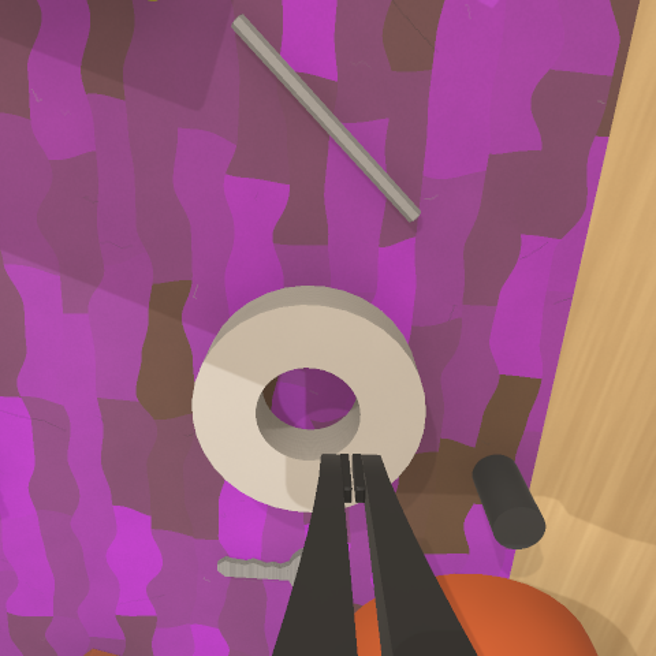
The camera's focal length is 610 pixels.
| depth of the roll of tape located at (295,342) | 7 inches |
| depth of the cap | 7 inches |
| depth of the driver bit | 7 inches |
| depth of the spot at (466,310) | 8 inches |
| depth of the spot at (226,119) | 7 inches |
